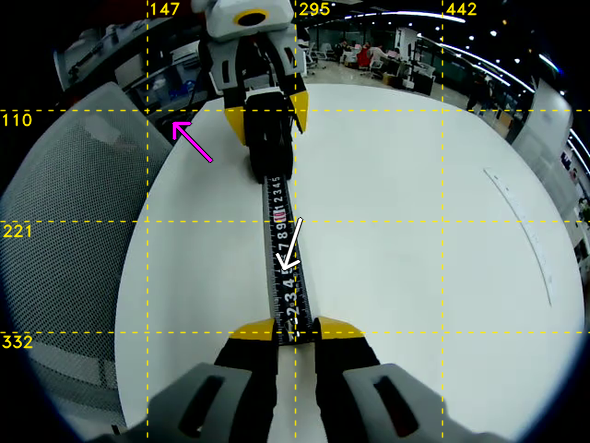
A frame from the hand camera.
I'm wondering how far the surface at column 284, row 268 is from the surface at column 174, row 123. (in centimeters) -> 164.9 centimetres
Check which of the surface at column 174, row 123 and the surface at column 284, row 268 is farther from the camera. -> The surface at column 174, row 123
